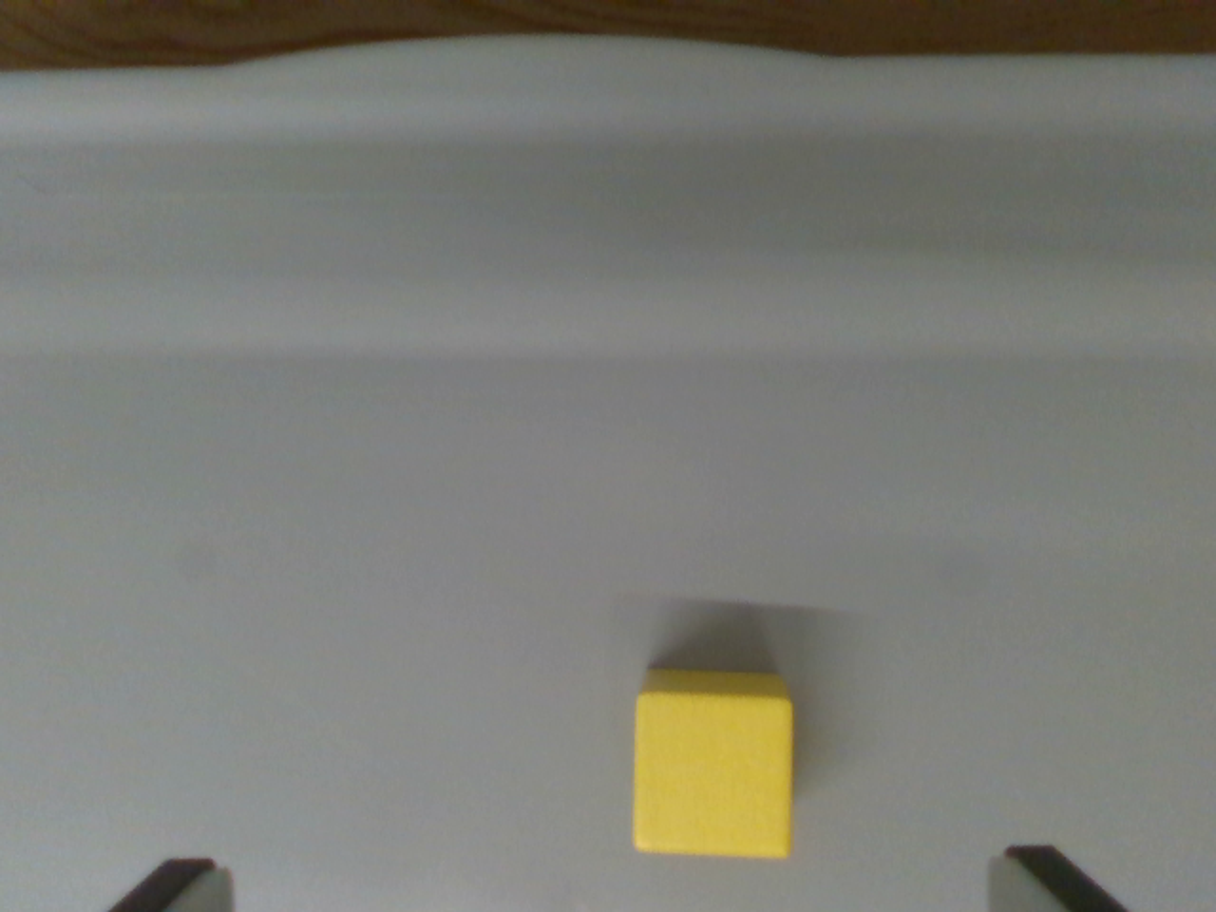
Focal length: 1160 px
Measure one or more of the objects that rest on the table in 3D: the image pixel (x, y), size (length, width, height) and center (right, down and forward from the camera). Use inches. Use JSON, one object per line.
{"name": "yellow wooden block", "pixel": [713, 751], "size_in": [1.9, 1.7, 1.6], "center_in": [1.2, 3.5, 13.6]}

